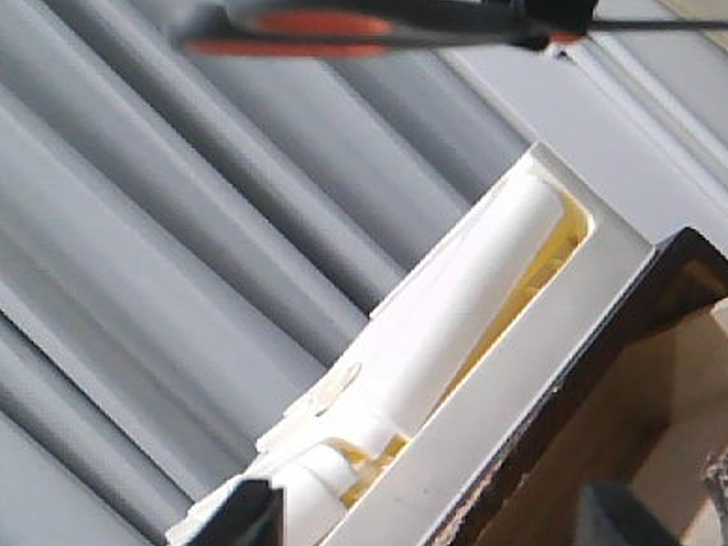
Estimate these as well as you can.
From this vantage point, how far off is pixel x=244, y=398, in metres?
Approximately 0.873 m.
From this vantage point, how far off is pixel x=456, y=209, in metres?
Approximately 1.001 m.
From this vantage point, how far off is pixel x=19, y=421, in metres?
Approximately 0.816 m.
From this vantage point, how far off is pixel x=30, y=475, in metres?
Approximately 0.789 m.
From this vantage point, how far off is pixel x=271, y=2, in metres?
Approximately 0.205 m.
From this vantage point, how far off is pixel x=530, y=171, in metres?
Approximately 0.405 m.
